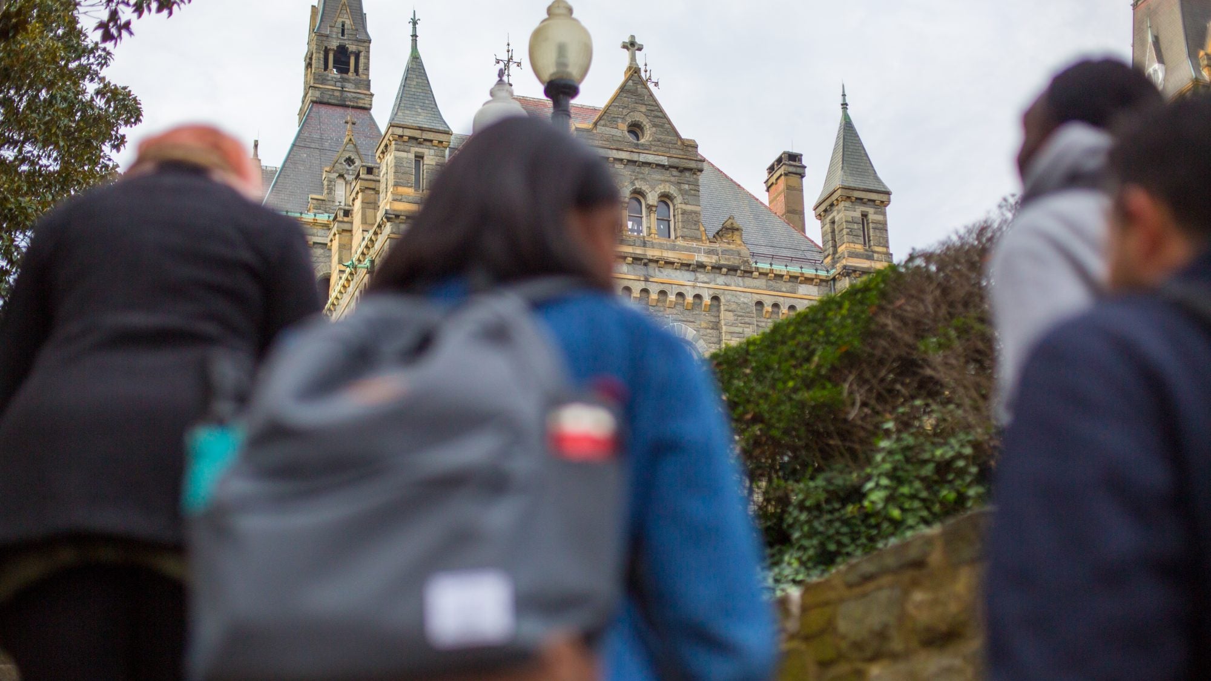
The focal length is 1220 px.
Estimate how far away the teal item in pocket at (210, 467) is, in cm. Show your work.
Endpoints: (205, 423), (198, 515)
Actual size ≈ 15.2 cm
Size in pixels = √((205 - 198)² + (515 - 423)²) = 92 px
Distance from the camera = focal length × actual size / size in pixels = 1220 × 15.2 / 92 = 201.6 cm
